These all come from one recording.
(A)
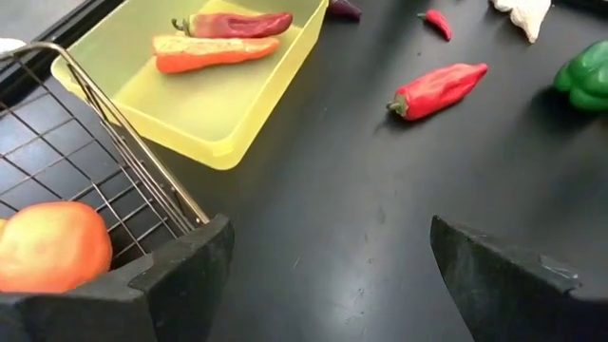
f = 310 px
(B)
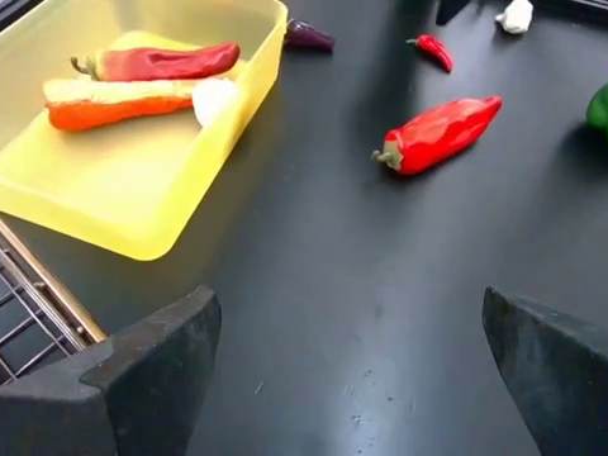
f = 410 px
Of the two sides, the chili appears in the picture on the left.
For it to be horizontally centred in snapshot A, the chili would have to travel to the left.
